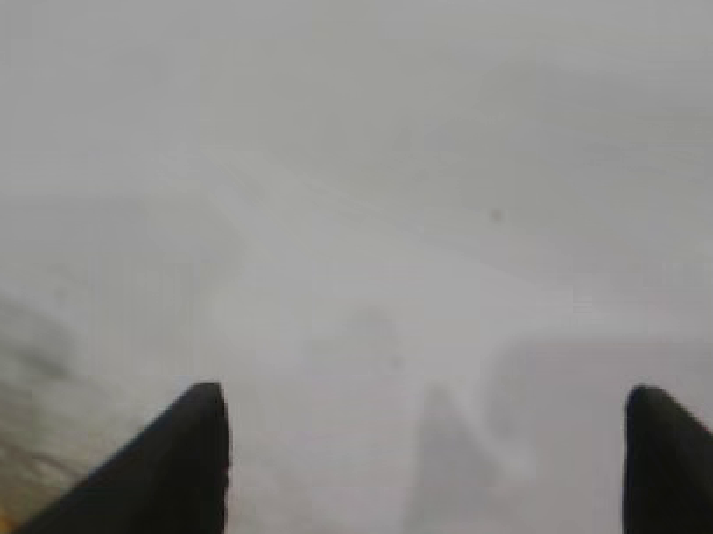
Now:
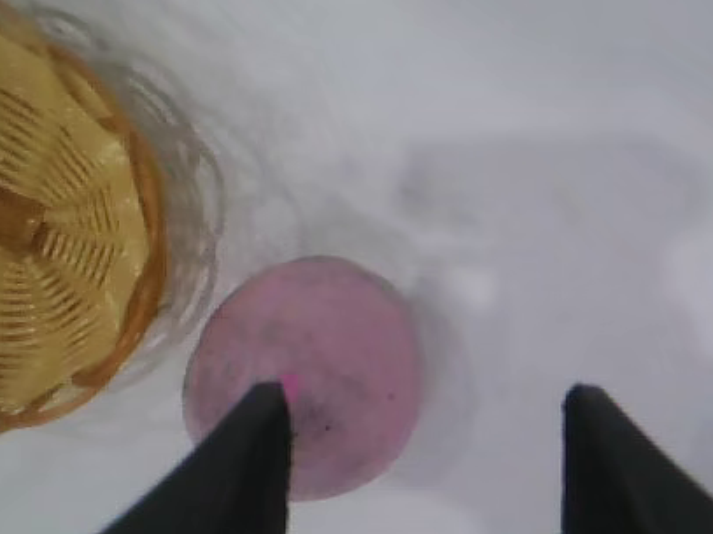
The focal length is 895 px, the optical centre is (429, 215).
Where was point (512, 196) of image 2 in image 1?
out of view
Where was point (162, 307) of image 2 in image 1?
out of view
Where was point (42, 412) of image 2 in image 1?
out of view
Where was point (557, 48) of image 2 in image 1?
[543, 409]
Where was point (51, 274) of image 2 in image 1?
out of view
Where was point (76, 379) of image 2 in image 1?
out of view
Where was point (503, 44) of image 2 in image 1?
[486, 415]
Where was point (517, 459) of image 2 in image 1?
out of view
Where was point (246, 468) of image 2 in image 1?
on the gripper
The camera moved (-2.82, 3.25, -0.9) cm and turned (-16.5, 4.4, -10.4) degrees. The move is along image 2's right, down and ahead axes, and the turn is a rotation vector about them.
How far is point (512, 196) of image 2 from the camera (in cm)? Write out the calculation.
Same point in image 1: out of view, so can't triangulate
Depth by eye ~ 25.3 cm
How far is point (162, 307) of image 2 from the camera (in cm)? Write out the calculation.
Same point in image 1: out of view, so can't triangulate
Depth by eye ~ 26.3 cm
